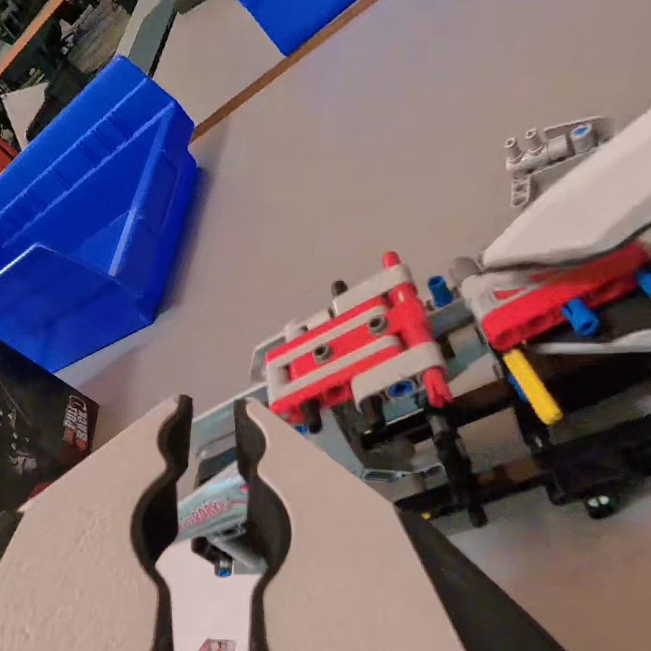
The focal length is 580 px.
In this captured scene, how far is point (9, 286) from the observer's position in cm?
39.7

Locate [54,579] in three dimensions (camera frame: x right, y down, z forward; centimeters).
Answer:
(-3.8, 3.6, 7.1)

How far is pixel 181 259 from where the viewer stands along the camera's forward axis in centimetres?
47.0

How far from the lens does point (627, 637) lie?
16.4 cm

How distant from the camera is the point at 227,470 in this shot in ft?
0.568

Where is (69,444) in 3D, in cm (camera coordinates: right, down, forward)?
(-17.6, 8.1, 36.6)

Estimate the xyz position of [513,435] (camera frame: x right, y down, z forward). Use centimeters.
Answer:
(6.6, 4.3, 22.2)

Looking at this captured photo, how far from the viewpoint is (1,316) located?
1.395ft

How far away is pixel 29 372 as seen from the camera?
1.205 feet

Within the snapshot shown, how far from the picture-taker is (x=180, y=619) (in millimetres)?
246

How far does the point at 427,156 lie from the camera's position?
36.1cm

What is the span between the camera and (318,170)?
0.426 meters
